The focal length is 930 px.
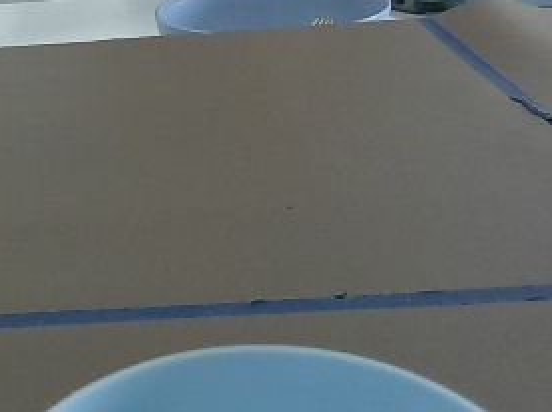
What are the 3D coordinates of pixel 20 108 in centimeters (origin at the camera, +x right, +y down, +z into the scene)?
(-15.1, -5.8, 53.8)

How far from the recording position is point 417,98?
535 millimetres

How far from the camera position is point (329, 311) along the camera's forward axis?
0.33 metres

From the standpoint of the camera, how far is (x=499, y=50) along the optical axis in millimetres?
618

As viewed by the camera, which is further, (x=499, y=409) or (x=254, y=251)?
(x=254, y=251)

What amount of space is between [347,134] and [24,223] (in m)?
0.18

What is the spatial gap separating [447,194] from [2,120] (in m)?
0.26

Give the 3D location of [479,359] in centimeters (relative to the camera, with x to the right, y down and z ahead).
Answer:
(6.2, 4.8, 30.0)

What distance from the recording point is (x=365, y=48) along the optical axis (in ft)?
2.08

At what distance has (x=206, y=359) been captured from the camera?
15.5 cm

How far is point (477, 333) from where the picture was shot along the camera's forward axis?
1.031 ft

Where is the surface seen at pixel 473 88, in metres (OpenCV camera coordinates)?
(0.111, -0.067, 0.551)

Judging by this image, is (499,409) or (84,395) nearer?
(84,395)

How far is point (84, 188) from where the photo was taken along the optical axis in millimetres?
427

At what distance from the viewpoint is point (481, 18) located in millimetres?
687

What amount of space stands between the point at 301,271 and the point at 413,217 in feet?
0.21

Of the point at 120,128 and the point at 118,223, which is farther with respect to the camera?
the point at 120,128

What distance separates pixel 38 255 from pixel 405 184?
0.547 feet

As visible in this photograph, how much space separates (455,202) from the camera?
0.41 meters

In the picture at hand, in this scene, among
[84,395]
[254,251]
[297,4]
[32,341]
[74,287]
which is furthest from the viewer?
[297,4]

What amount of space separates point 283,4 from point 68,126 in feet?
1.36

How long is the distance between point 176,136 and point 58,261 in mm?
146

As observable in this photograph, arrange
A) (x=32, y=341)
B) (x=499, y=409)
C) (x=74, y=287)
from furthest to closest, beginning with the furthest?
(x=74, y=287) → (x=32, y=341) → (x=499, y=409)
